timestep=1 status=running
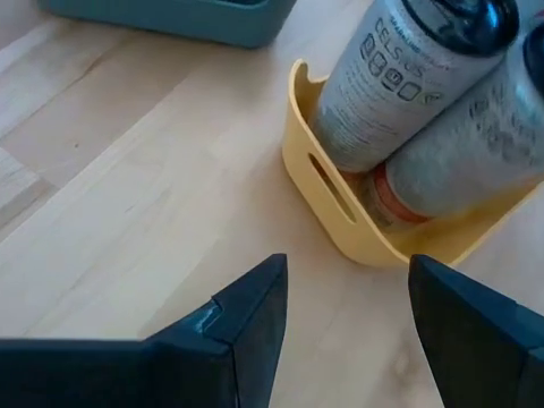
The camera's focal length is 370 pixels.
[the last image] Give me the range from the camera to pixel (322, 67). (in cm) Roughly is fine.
31 cm
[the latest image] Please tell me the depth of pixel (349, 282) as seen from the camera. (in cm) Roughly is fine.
26 cm
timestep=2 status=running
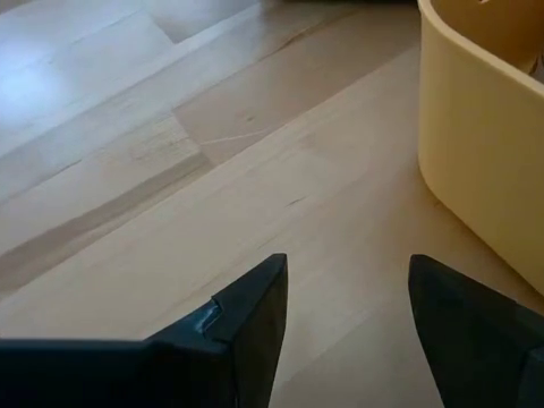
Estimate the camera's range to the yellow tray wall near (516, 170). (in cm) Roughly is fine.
9 cm
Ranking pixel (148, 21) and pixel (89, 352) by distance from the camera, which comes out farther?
Pixel (148, 21)
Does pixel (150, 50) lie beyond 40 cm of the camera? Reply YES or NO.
NO
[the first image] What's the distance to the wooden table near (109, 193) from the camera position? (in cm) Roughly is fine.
24 cm
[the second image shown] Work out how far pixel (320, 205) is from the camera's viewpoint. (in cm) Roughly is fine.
16 cm
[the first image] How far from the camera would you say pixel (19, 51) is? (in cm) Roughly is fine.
26 cm
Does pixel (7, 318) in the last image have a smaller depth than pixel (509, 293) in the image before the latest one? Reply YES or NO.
YES
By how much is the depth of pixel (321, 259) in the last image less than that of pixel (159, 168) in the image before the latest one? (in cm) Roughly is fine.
11 cm
